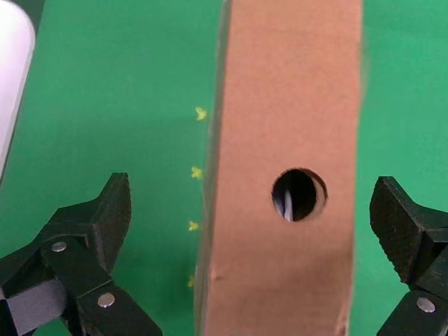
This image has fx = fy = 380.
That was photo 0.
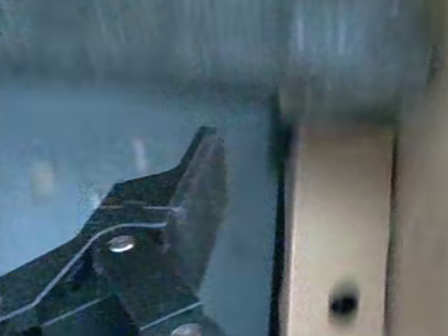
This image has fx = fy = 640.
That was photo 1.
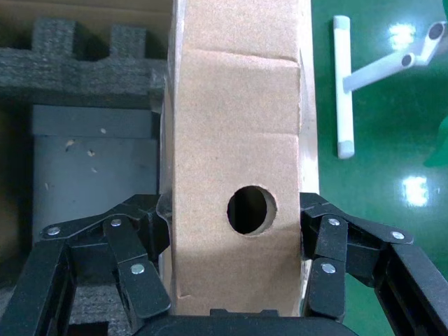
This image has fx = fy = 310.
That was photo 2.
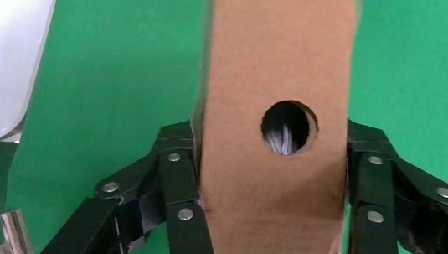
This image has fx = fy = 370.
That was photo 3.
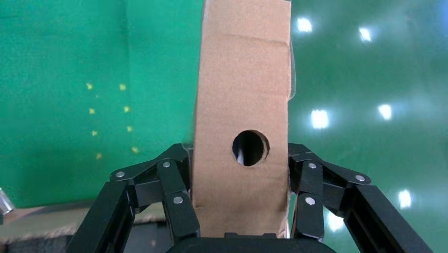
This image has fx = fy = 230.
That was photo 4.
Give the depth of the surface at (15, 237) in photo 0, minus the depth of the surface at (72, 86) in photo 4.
-15.3 centimeters.
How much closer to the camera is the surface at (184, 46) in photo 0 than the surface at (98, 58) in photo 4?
15.6 centimeters.
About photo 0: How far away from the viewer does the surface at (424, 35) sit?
~38.4 centimeters.
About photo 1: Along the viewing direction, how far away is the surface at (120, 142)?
~35.8 centimeters.
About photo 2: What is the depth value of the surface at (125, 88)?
~34.7 centimeters.
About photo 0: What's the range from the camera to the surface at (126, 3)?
~38.4 centimeters.
